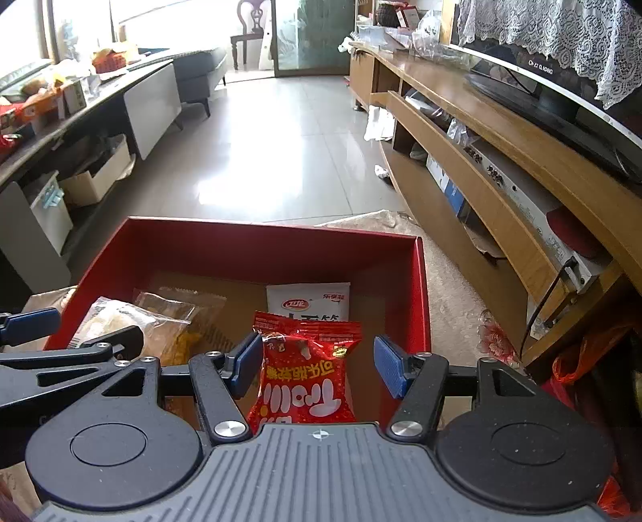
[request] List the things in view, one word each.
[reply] Box, packets, gripper, shelves, chair, screen, lace, floor
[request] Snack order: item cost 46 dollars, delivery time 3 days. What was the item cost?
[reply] 46 dollars
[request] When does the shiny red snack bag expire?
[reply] Can't tell from the photo.
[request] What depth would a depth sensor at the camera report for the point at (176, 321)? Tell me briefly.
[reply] 20.4 cm.
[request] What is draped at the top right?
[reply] It is a white lace cloth hanging over a screen.
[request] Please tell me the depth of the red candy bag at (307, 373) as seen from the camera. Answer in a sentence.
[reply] That's 18.0 cm.
